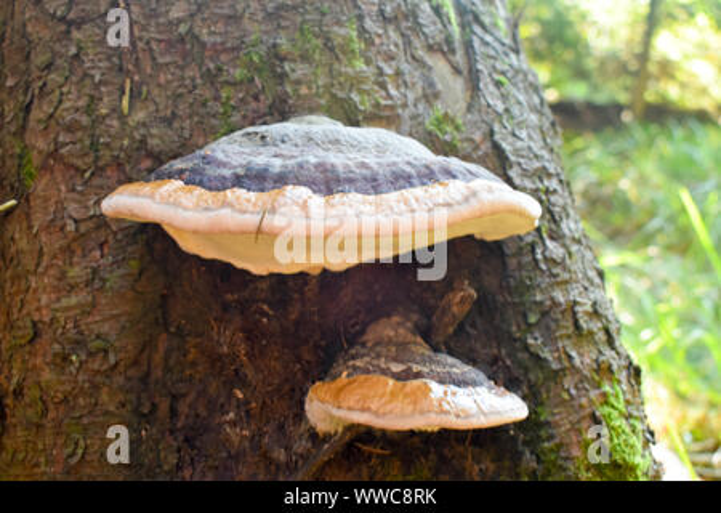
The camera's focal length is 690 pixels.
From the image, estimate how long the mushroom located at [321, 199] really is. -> around 20 cm
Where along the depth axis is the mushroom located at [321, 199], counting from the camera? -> Estimated at 31 cm.
